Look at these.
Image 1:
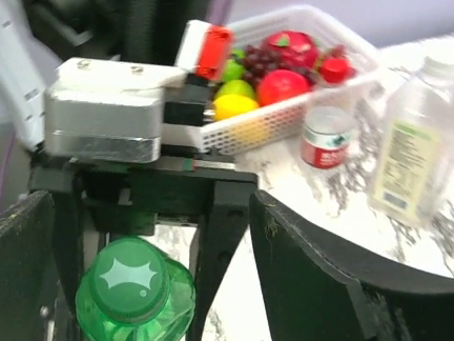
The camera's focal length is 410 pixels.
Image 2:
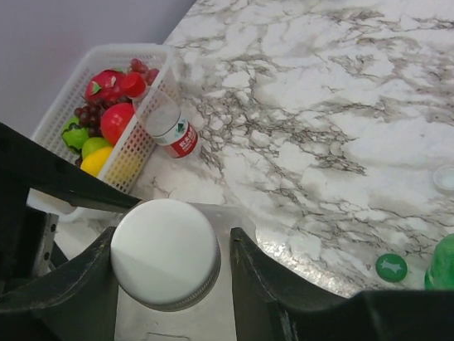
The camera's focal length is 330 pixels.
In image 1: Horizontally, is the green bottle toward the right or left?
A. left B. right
A
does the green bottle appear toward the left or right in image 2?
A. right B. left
A
